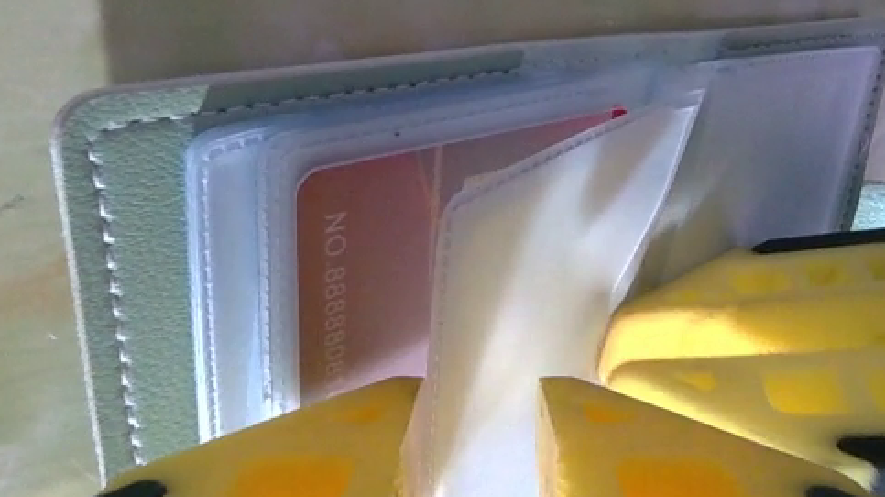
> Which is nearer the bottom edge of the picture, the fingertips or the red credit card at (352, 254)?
the fingertips
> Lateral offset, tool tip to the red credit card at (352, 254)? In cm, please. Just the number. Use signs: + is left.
1.6
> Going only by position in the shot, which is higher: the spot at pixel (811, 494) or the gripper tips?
the gripper tips
